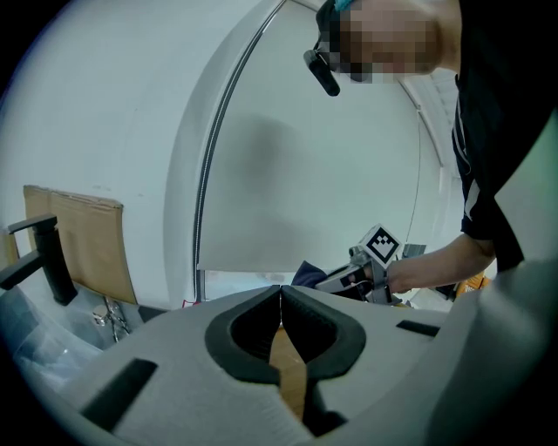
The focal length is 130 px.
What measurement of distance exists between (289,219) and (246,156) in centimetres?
27.4

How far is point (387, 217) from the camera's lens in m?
0.743

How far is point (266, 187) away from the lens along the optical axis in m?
0.453

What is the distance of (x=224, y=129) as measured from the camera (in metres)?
0.366

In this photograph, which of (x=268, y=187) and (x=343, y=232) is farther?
(x=343, y=232)

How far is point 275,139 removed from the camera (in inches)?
16.82

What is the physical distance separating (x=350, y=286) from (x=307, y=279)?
89mm

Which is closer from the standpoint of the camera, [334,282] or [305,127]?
[334,282]

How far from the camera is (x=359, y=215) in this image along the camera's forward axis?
63.6 cm

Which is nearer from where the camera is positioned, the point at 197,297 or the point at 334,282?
the point at 334,282

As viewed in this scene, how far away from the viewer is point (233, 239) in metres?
0.451

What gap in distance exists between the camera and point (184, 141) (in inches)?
7.72

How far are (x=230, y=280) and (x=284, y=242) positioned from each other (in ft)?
2.049

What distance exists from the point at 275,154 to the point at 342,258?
59.9 cm

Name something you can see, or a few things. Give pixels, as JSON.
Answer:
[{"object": "cloth", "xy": [309, 274]}]

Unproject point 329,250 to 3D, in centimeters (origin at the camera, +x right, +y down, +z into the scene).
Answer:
(24.4, 13.8, 60.8)

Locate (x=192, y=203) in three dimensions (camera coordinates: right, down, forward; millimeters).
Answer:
(-263, -57, 357)

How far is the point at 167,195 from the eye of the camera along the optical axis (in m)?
0.190
